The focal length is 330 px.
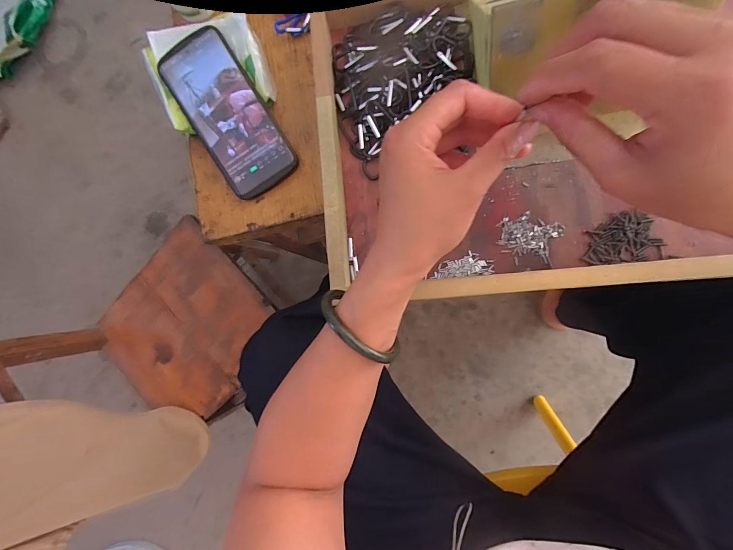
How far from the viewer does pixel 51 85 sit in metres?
1.097

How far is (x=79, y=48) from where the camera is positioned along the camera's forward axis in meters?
1.133

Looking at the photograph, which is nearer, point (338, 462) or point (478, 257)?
point (338, 462)

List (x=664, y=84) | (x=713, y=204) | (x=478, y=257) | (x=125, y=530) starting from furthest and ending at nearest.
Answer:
(x=125, y=530) → (x=478, y=257) → (x=713, y=204) → (x=664, y=84)

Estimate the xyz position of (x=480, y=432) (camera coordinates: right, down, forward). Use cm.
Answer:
(26.2, 36.3, 76.7)

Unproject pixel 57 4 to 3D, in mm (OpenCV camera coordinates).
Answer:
(-1040, -912, 1121)

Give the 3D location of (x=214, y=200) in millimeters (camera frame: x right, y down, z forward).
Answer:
(-170, -84, 371)

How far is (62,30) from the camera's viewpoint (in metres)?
1.119

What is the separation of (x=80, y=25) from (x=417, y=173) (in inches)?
62.08

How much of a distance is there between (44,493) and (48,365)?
0.745 meters

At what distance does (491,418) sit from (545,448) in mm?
132

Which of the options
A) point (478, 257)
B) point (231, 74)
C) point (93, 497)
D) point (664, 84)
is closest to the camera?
point (664, 84)

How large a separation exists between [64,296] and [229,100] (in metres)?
0.973

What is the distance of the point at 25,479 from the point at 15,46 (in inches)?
52.77

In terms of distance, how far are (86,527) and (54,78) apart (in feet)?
4.830

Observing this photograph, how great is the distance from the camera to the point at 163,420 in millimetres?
536

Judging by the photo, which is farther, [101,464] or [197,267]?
[197,267]

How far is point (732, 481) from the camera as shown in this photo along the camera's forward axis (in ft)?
1.021

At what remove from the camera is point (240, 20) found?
13.42 inches

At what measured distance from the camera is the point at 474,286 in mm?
286

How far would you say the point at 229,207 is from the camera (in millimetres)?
368

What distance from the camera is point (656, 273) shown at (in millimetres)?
251

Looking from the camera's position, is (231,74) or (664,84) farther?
(231,74)
